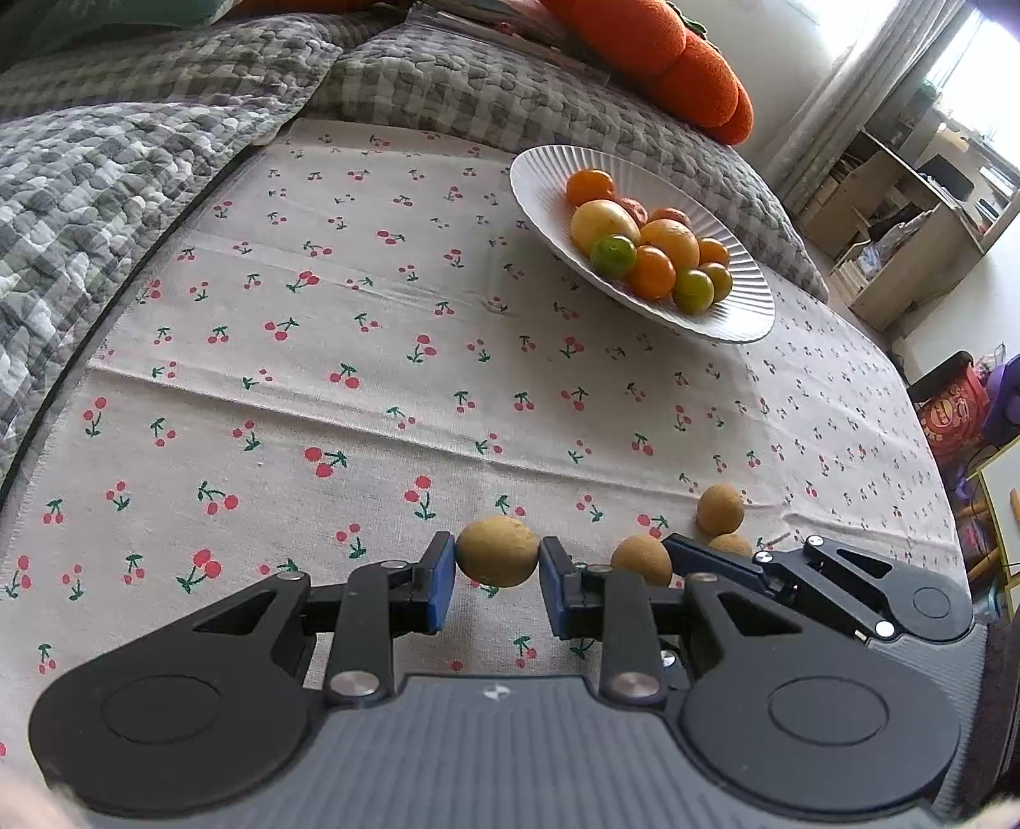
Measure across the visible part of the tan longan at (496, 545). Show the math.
True span: about 2.3 cm
Edges: (490, 586), (502, 515)
Span in the image = sqrt((502 - 490)^2 + (586 - 515)^2) = 72 px
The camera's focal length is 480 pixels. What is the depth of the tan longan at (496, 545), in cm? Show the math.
Depth = focal length * true span / span in the image = 480 * 2.3 / 72 = 15.3 cm
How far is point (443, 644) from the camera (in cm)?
16.0
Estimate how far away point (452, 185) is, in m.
0.313
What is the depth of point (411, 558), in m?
0.173
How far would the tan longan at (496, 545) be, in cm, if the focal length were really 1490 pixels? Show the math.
Depth = focal length * true span / span in the image = 1490 * 2.3 / 72 = 47.6 cm
